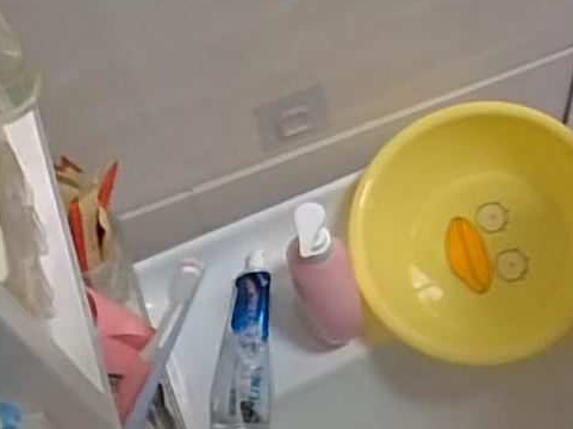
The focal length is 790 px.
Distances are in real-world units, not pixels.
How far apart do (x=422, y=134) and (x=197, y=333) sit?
276 mm

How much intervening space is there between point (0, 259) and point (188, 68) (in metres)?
0.344

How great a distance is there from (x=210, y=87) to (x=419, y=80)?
0.668ft

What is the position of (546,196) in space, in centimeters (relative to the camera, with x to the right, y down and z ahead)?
(24.2, -1.6, 71.1)

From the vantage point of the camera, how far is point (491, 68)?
75.5cm

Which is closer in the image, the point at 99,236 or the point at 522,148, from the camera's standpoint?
the point at 99,236

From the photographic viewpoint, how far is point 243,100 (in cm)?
67.9

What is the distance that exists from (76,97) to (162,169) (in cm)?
11.6

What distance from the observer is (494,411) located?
746 millimetres

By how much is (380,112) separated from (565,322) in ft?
0.861

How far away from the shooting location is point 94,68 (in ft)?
1.989

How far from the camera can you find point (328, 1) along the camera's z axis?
2.030ft

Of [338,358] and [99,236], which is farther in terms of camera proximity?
[338,358]

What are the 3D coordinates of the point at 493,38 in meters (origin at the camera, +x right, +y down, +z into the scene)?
(0.196, -0.167, 0.720)

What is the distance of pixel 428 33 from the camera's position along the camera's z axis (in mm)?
690

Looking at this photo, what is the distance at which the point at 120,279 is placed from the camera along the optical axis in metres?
0.690

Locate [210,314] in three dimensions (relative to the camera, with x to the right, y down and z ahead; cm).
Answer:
(-6.8, 9.1, 76.3)

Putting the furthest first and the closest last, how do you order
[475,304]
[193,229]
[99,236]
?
[193,229], [475,304], [99,236]

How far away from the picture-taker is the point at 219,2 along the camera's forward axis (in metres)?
0.588

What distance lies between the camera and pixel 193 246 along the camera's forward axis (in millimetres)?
745

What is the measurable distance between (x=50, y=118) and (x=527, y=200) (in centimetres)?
41.4

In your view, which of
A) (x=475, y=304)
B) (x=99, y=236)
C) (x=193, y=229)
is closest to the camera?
(x=99, y=236)

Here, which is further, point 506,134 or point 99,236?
point 506,134
